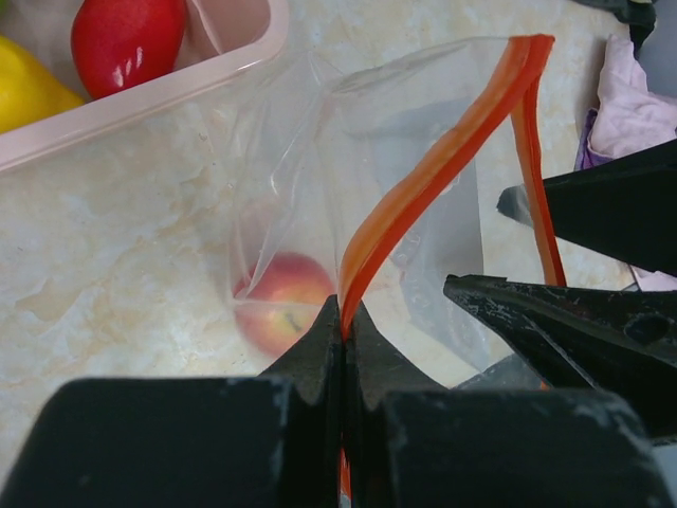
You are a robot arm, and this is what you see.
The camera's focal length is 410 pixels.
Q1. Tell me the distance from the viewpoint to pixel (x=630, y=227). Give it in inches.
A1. It's 6.0 in away.

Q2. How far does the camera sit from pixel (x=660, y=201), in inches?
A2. 5.4 in or so.

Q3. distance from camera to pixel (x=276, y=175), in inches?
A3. Approximately 15.1 in.

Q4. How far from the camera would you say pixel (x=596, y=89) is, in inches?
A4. Somewhere near 22.3 in.

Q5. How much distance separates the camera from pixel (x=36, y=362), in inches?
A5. It's 12.3 in away.

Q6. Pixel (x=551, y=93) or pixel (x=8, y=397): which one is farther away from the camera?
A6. Pixel (x=551, y=93) lies farther out.

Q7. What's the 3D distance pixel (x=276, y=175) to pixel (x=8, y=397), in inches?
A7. They're about 10.7 in apart.

